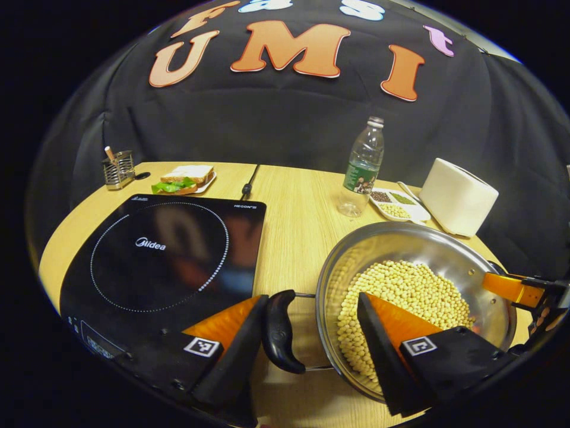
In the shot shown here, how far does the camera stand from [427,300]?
0.16 m

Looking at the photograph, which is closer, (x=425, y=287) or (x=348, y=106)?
(x=425, y=287)

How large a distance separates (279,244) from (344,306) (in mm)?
137

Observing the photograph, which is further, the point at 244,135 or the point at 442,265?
the point at 244,135

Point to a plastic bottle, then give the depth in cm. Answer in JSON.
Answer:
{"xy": [362, 166], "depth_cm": 27.7}

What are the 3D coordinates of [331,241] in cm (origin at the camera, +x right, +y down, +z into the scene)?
(7.1, 4.9, 28.5)

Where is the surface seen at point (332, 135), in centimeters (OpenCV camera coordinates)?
(15.1, -29.5, 56.6)

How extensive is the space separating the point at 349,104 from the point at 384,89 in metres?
0.15

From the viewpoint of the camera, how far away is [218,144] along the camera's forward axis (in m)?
0.59

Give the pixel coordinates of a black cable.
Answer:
(246,190)

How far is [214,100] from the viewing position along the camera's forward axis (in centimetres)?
49.9

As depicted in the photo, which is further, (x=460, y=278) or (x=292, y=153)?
(x=292, y=153)

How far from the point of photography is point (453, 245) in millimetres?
186

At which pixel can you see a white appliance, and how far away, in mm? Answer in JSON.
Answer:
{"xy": [457, 196], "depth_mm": 271}

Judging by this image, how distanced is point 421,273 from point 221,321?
250 mm

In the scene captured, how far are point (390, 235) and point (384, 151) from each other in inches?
20.45

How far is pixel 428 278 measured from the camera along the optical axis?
0.623 ft

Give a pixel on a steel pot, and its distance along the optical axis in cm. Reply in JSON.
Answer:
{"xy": [439, 249], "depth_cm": 19.9}

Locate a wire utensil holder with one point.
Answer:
[119,169]

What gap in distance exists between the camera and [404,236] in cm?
21.2

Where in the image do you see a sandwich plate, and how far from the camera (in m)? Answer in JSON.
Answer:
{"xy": [184, 178], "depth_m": 0.352}

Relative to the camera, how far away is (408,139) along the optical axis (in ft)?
1.77

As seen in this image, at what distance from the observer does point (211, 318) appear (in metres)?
0.10
